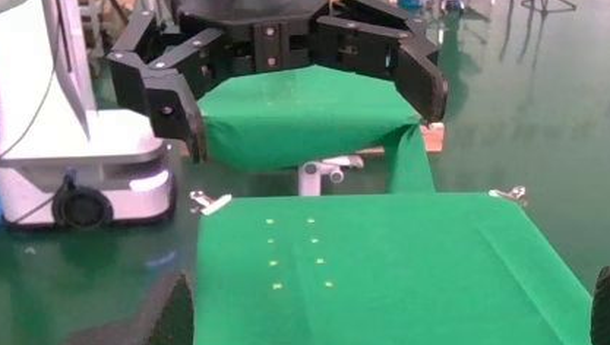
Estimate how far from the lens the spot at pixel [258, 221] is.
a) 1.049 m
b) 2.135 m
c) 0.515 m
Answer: a
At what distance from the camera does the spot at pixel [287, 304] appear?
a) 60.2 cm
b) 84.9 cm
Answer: b
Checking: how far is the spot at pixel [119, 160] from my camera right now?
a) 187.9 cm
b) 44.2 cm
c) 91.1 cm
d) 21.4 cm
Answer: a
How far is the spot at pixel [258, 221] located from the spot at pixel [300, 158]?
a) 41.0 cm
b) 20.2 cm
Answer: a
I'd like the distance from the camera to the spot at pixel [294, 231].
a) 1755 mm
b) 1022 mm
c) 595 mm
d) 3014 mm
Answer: b
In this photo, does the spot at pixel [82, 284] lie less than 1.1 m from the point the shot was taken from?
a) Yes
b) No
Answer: b
